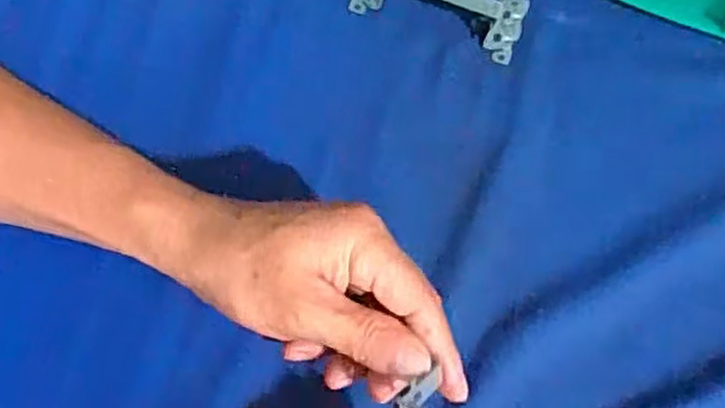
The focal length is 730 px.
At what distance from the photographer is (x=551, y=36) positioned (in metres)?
0.477

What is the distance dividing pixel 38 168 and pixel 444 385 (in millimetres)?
210

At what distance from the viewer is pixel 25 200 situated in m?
0.336

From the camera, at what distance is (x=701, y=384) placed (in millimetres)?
405

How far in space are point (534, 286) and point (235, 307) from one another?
0.169 m

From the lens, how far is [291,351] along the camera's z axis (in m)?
0.358

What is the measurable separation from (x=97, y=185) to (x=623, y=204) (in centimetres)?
28.9

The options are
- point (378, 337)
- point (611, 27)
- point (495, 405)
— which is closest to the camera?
point (378, 337)

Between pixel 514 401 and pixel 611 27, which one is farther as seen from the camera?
pixel 611 27

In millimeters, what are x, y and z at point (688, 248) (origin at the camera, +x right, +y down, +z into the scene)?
(174, 23, 431)

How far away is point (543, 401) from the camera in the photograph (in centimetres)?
38.9

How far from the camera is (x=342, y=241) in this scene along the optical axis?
317 mm

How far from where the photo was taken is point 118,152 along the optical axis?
0.340 meters

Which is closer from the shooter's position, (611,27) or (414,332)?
(414,332)

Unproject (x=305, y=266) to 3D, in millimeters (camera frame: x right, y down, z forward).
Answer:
(-25, 26, 314)

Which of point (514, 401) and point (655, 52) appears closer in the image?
point (514, 401)

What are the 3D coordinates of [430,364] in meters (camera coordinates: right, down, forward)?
(0.027, 0.067, 0.324)

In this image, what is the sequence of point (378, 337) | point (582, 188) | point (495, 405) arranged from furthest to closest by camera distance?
point (582, 188)
point (495, 405)
point (378, 337)

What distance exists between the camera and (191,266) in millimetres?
326

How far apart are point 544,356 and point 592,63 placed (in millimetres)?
189

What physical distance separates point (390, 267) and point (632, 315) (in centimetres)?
15.7

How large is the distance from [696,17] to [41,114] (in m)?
0.397

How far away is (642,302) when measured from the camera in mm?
413
